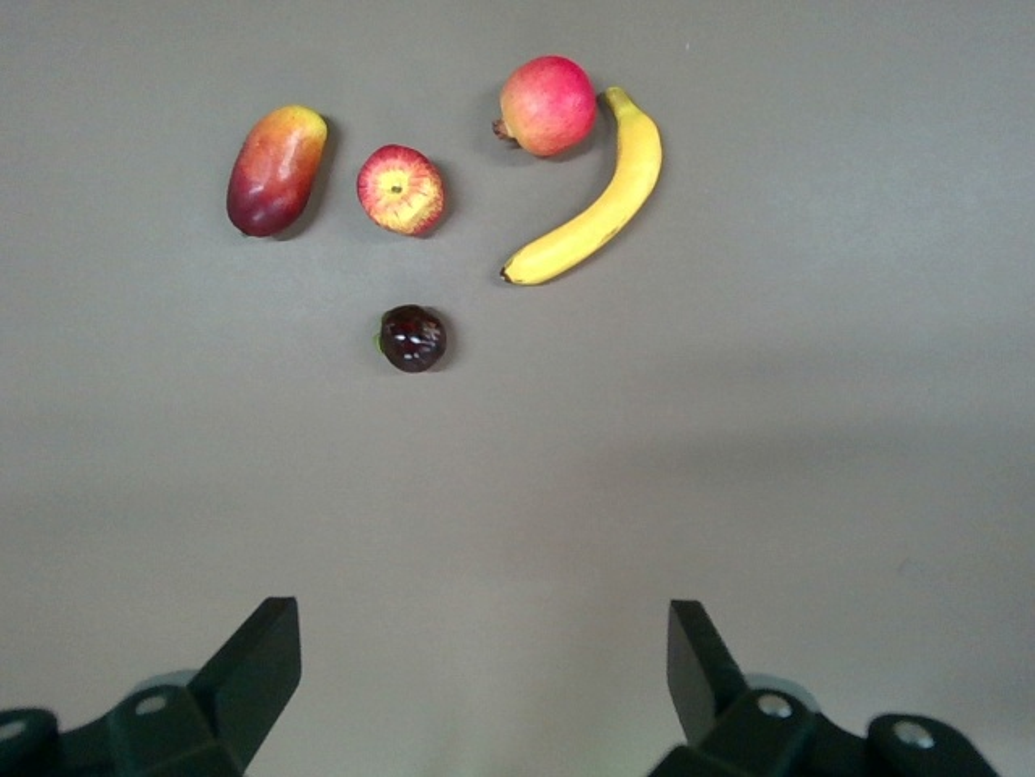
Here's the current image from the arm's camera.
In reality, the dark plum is 5.6 cm wide.
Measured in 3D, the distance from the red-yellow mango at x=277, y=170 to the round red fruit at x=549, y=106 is 23.4 cm.
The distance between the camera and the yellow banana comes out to 54.3 cm.
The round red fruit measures 7.9 cm across.
